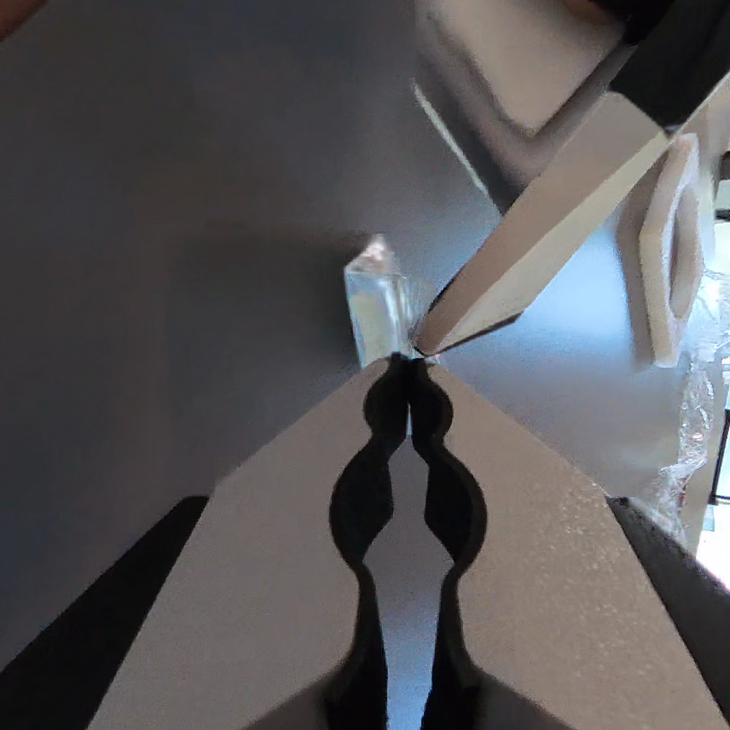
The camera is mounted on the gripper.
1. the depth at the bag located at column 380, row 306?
About 169 mm.
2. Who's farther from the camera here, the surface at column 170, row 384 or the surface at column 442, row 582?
Farther: the surface at column 442, row 582
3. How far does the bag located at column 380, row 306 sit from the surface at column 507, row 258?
I get 37 mm.
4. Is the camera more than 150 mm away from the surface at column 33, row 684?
No.
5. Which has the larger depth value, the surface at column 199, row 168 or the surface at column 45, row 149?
The surface at column 199, row 168.
